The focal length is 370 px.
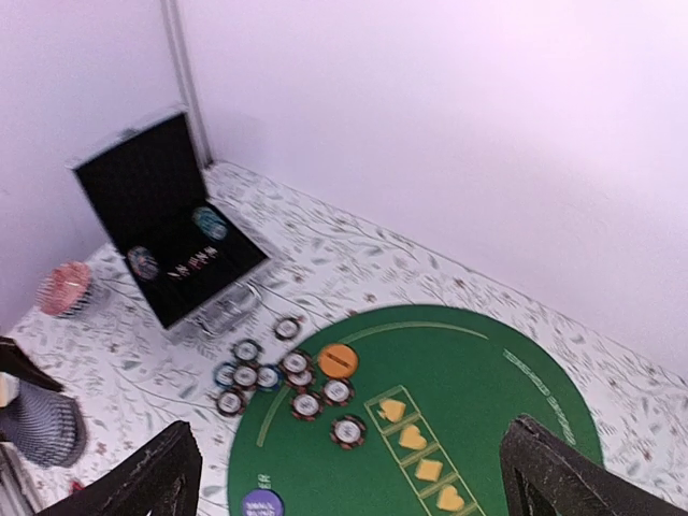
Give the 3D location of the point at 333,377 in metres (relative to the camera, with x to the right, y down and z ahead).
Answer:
(-0.015, 0.157, 0.456)

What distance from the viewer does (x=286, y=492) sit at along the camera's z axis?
0.357 metres

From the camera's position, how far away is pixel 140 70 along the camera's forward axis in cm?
59.0

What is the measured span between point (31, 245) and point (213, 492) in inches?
22.91

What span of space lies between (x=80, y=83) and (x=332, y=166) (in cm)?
50.7

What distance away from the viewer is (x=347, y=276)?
57.4 cm

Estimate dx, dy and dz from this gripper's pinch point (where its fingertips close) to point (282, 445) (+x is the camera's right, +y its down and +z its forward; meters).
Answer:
(-0.078, 0.176, 0.304)

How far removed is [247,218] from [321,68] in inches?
12.19

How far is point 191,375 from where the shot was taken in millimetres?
459

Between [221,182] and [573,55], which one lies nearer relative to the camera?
[573,55]

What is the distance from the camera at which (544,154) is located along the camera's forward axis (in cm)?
38.9

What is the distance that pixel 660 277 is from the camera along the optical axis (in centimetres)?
36.6

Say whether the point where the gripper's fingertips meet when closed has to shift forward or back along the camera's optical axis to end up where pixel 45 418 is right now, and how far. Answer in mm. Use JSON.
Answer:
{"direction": "forward", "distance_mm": 87}

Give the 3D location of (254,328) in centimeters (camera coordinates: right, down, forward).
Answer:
(-13.2, 10.4, 51.3)

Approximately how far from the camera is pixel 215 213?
0.631m

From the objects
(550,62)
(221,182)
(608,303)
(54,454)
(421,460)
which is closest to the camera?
(54,454)

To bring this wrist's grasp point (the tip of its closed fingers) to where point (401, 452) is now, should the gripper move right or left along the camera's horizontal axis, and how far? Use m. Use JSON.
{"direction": "right", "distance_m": 0.065}

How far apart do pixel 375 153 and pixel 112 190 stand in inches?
16.56

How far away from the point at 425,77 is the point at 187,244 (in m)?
0.466

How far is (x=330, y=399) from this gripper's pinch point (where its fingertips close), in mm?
366

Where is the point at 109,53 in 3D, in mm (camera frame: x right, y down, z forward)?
(-444, -381, 515)

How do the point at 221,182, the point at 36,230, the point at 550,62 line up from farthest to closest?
the point at 221,182, the point at 36,230, the point at 550,62

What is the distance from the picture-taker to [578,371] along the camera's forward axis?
44.4 centimetres

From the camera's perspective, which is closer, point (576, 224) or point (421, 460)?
point (421, 460)

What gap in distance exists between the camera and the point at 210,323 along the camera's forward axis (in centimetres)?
51.1

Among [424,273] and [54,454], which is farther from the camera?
[424,273]

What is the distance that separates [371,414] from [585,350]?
34.1cm
